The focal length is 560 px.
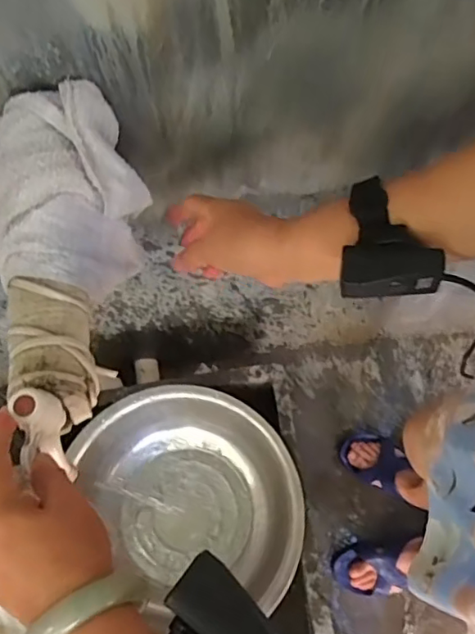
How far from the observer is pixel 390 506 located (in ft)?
4.141

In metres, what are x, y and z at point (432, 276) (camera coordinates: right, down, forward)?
(0.135, -0.028, 0.388)

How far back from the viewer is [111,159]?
19.31 inches

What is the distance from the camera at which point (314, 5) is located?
0.448 meters

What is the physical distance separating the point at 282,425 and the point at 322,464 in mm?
408

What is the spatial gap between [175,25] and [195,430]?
75.3 cm

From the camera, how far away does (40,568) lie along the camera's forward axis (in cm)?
29.5

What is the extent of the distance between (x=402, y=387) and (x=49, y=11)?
115.3 cm

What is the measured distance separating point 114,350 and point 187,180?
2.129 feet

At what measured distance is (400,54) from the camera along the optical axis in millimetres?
522

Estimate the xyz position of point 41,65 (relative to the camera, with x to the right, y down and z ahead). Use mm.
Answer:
(-165, -211, 472)

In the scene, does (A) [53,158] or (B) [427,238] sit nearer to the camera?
(B) [427,238]

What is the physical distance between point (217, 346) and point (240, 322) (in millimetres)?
212

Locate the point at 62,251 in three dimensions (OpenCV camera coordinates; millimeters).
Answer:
(-140, -53, 450)

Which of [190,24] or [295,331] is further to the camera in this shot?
[295,331]

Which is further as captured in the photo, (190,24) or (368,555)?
(368,555)

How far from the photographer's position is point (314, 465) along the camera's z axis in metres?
1.296

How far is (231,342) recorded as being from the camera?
1331 millimetres

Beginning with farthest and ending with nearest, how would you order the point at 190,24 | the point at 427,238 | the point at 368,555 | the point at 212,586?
the point at 368,555, the point at 190,24, the point at 427,238, the point at 212,586

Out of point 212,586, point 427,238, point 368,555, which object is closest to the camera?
point 212,586

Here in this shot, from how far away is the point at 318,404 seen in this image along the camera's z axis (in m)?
1.352

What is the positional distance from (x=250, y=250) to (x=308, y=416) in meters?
0.954

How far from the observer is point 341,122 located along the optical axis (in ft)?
1.977
